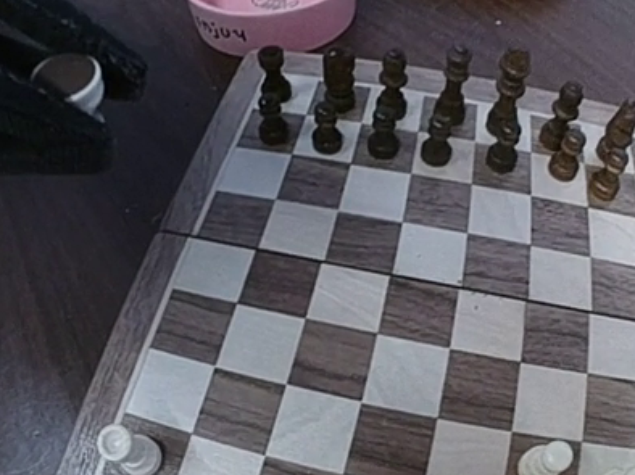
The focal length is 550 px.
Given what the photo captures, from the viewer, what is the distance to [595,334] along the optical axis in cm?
21.6

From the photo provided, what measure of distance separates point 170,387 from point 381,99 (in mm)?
179

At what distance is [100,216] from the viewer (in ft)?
0.967

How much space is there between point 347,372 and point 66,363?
0.139 meters

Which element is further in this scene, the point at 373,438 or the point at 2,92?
the point at 373,438

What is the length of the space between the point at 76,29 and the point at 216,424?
0.156 m

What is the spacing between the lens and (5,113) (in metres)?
0.094

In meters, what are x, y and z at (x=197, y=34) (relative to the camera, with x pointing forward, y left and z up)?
(0.384, 0.088, 0.152)

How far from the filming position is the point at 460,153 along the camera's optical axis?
27.4 centimetres

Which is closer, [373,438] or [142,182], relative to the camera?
[373,438]

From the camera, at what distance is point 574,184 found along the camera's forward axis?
0.854ft

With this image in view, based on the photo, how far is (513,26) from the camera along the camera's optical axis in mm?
374

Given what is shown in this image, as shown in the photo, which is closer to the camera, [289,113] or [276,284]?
[276,284]

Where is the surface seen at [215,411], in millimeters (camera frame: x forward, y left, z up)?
(207, 40, -69)

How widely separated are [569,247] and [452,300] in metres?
0.066

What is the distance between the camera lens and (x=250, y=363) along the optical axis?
218 millimetres

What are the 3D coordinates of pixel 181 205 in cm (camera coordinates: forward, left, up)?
(26.3, 6.7, 1.6)

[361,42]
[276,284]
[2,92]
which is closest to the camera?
[2,92]

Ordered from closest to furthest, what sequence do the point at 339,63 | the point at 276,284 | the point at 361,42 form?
the point at 276,284
the point at 339,63
the point at 361,42

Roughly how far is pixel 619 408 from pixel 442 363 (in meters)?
0.080

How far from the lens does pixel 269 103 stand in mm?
265

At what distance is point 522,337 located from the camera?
21.7cm

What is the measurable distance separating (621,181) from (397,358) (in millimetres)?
158
